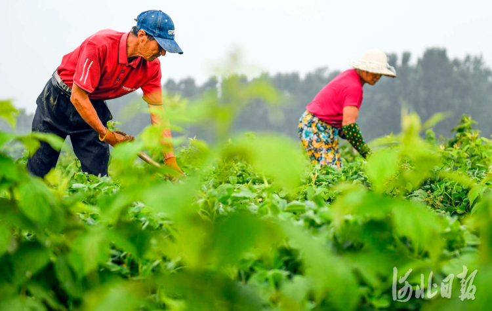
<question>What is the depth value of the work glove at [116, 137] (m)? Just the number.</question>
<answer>3.19</answer>
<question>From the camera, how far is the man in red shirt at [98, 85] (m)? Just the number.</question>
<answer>3.63</answer>
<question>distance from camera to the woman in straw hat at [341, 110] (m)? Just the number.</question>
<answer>4.44</answer>
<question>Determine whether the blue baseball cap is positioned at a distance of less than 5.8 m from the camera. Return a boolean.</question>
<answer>true</answer>
